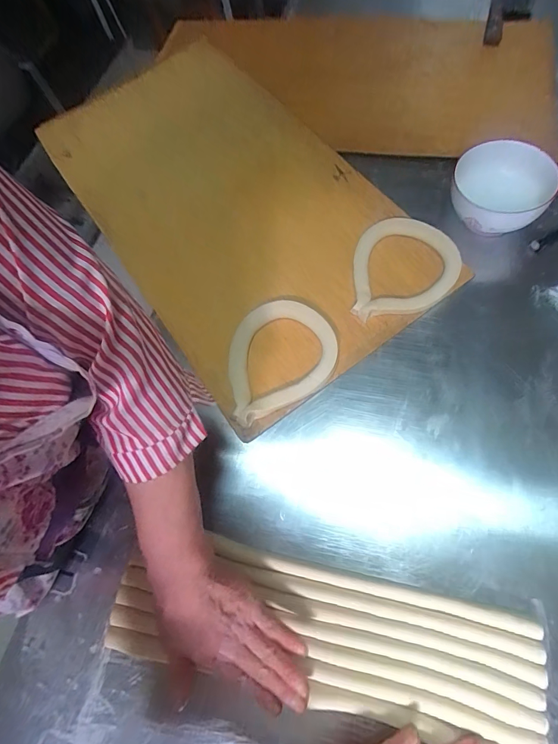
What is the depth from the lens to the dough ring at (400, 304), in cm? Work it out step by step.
Edge pixels: (352, 268), (462, 268)
Real size parallel to the image plane ≈ 15.4 cm
Size in pixels = 462 - 352 = 110 px
Focal length ≈ 370 px
Depth = focal length × real size / size in pixels = 370 × 15.4 / 110 = 51.8 cm
